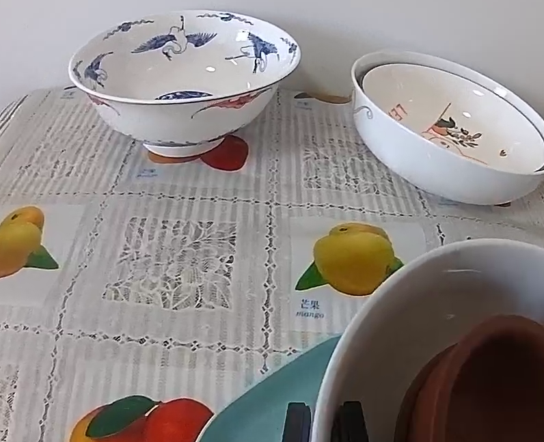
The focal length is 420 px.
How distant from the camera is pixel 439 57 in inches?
16.42

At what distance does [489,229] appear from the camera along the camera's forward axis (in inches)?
12.24

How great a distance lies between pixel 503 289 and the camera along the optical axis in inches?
4.56

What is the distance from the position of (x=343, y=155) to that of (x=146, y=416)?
26.2cm

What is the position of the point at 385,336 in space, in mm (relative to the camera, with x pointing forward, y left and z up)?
(103, -29, -29)

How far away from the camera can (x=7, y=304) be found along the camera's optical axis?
230mm

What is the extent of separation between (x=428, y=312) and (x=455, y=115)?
1.155 ft

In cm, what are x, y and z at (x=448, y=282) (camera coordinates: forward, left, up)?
(11.2, -5.0, -1.6)

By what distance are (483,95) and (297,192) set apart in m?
0.235

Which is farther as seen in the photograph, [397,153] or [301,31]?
[301,31]

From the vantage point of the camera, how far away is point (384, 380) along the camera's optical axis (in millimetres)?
105

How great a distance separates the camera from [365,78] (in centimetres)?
35.1

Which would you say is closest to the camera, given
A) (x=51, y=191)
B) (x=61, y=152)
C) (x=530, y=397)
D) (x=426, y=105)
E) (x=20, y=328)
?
(x=530, y=397)

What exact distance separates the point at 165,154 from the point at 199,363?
0.186 metres

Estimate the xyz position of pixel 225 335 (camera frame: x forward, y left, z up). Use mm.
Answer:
(231, 27, -64)

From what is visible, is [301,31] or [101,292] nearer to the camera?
[101,292]

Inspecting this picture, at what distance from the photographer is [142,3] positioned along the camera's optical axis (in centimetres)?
37.4

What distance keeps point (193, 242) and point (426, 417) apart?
0.216 m

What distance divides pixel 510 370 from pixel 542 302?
27mm

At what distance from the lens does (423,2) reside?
1.234ft

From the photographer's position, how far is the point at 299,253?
27.4 cm

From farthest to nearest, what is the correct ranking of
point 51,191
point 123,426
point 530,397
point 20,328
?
point 51,191 → point 20,328 → point 123,426 → point 530,397

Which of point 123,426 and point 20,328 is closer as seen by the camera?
point 123,426
